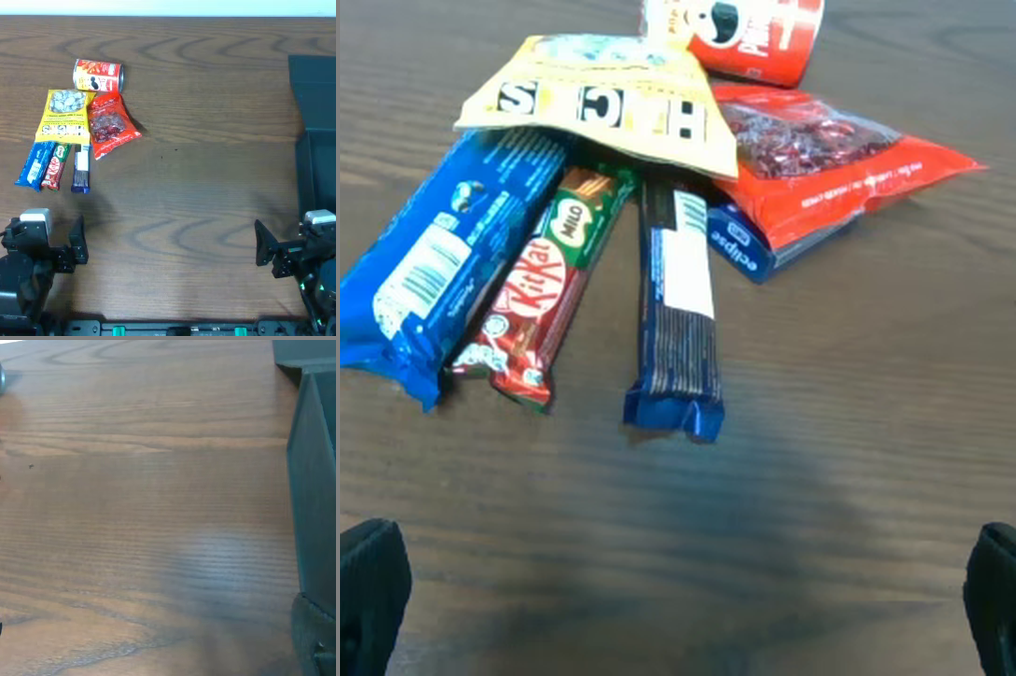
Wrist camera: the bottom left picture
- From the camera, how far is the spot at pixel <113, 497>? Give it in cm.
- Relative to the camera, the spot at pixel <113, 497> sits at a depth of 28.8 centimetres.
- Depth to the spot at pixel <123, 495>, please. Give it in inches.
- The z-distance from the camera to the spot at pixel <123, 495> is 11.4 inches.
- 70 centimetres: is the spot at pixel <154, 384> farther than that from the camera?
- no
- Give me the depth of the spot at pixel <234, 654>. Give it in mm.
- The z-distance from the camera to the spot at pixel <234, 654> is 195 millimetres.
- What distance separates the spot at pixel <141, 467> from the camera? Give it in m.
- The camera sees the spot at pixel <141, 467> at a depth of 0.308 metres.
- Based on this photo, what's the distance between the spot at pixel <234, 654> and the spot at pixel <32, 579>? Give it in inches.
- From the spot at pixel <234, 654> to the spot at pixel <32, 579> it is 6.5 inches.
